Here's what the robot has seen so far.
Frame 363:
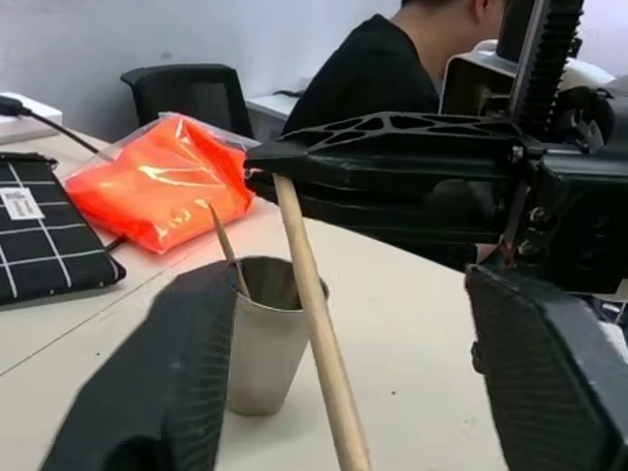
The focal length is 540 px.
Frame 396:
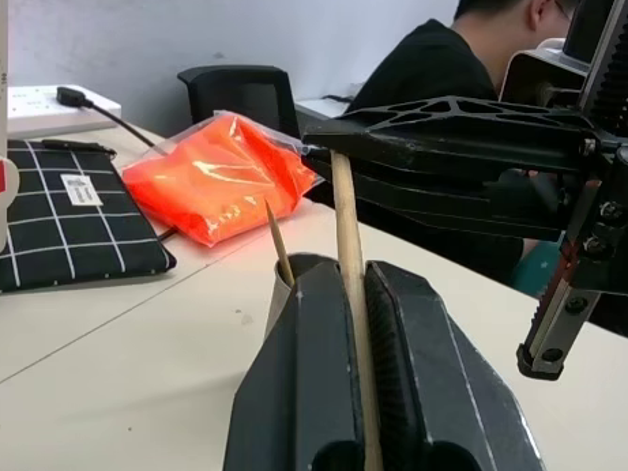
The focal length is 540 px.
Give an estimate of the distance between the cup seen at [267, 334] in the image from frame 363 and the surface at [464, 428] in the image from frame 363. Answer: 16.4 centimetres
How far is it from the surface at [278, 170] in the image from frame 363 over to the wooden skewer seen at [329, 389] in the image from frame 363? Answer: 7.1 centimetres
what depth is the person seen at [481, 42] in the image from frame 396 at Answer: 88.7 centimetres
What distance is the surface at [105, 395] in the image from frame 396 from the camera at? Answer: 30.0 centimetres
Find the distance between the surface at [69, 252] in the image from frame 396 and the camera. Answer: 39.1 centimetres
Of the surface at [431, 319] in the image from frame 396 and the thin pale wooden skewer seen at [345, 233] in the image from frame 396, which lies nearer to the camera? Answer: the surface at [431, 319] in the image from frame 396
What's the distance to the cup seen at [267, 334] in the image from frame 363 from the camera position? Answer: 29.7 centimetres
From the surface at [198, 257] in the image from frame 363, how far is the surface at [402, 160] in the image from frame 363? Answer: 38.2 centimetres
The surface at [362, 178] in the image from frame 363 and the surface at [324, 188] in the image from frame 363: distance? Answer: 1.2 centimetres
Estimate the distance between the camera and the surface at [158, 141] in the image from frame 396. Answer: 74.2 centimetres
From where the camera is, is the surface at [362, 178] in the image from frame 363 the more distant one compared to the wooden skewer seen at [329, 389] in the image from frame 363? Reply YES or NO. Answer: YES
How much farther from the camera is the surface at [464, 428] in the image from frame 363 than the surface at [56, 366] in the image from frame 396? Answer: 5.5 centimetres
